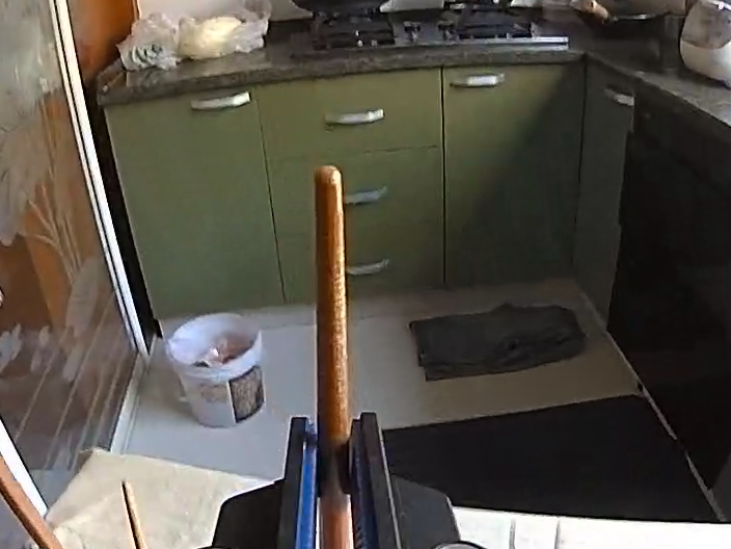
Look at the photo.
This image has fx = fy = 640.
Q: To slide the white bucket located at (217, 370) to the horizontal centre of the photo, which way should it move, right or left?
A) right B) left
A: A
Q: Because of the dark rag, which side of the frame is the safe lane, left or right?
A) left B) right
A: A
